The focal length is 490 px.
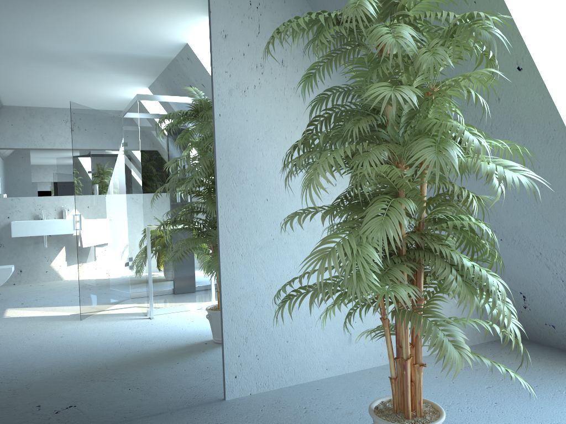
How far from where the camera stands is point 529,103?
7.22ft

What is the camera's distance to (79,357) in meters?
2.34

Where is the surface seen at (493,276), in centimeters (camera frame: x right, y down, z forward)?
(68, 21, 159)

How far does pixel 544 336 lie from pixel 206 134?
103 inches

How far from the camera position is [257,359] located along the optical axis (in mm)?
2731

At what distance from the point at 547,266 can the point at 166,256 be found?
84.9 inches

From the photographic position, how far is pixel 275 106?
276 centimetres

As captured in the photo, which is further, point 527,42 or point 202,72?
point 202,72

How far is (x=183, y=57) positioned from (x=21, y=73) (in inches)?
30.0

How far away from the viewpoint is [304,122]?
9.34 ft

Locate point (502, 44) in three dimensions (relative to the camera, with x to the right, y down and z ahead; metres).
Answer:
(0.94, -0.72, 2.11)

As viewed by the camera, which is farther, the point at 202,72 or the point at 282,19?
the point at 282,19

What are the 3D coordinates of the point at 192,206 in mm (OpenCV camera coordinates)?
(-478, -28, 2577)

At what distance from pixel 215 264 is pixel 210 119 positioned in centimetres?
78

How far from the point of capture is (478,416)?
7.73ft

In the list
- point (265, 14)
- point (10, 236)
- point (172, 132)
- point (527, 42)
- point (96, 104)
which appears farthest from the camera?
point (265, 14)

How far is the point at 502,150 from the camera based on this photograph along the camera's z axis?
1.95 m

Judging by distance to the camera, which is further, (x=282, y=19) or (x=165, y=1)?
(x=282, y=19)

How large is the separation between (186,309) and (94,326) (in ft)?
1.49

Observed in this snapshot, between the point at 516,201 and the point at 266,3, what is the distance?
1.76m

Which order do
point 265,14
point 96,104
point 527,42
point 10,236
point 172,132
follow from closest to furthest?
1. point 527,42
2. point 10,236
3. point 96,104
4. point 172,132
5. point 265,14

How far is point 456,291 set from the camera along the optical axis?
5.19ft

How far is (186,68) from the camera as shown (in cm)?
256
